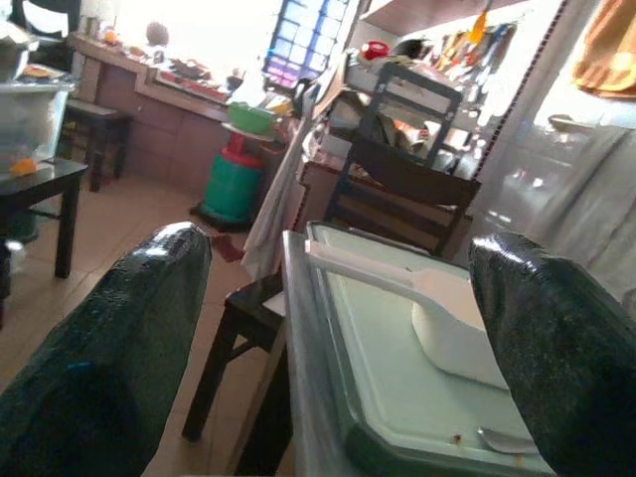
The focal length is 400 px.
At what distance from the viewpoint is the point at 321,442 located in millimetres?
235

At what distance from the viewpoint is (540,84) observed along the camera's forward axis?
1.208 m

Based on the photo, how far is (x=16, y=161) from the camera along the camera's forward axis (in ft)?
3.355

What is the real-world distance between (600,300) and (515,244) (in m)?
0.022

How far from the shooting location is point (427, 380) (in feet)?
0.906

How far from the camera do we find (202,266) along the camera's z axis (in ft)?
0.309

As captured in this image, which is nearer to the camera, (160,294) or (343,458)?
(160,294)

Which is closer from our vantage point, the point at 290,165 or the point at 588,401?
the point at 588,401

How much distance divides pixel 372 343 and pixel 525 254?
0.760 ft

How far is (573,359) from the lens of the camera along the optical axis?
0.211 ft

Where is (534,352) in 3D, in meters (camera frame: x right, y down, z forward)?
(0.040, 0.022, 0.074)

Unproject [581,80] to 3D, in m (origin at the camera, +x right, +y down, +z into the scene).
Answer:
(0.647, -0.370, 0.982)

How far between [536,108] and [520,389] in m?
1.383

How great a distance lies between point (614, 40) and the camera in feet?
3.021

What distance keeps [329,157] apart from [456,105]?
40.2 cm

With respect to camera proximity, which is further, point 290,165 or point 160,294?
point 290,165

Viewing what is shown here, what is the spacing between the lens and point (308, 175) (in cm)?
125.8
